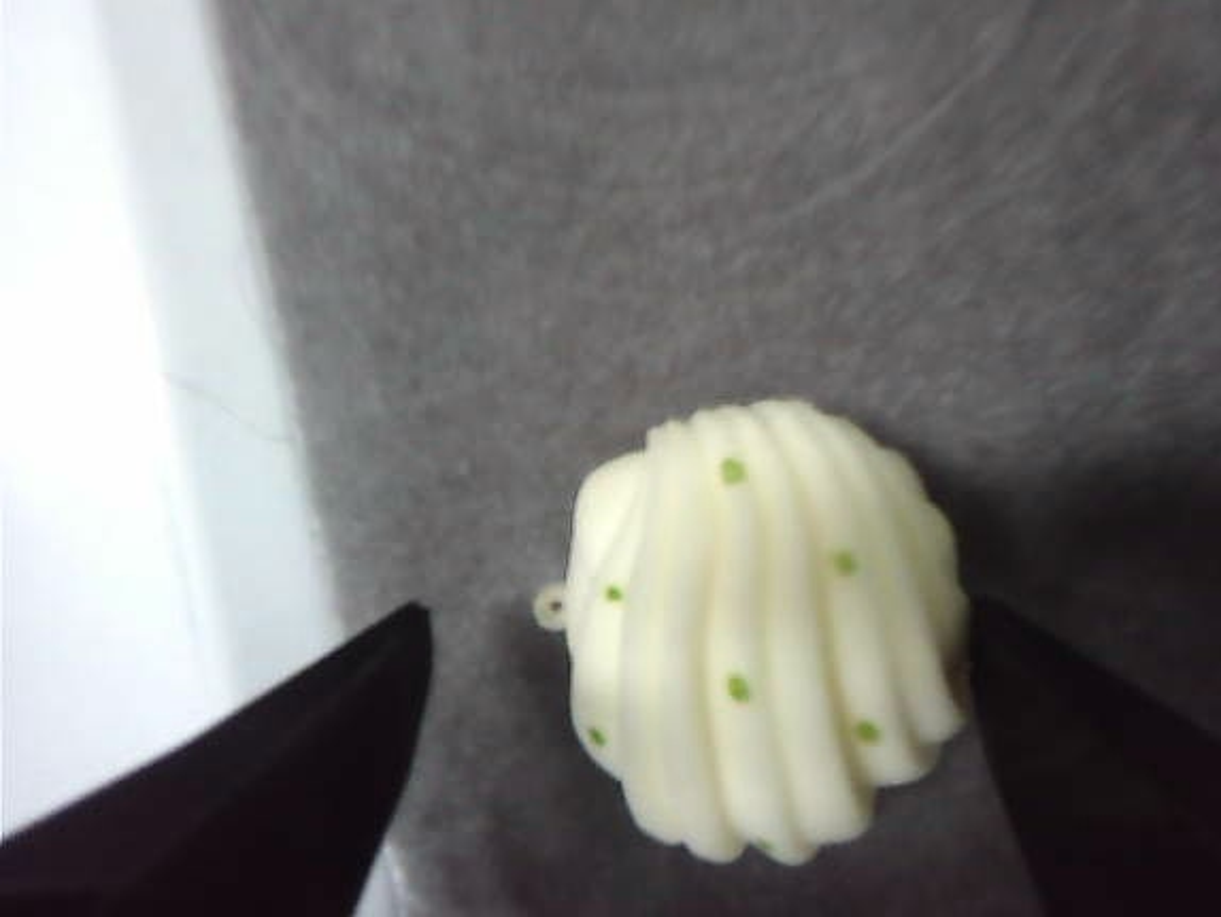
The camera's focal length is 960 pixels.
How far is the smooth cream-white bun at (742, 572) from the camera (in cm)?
11.8
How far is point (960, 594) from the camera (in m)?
0.121
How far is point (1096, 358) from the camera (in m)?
0.141
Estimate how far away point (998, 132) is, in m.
0.142
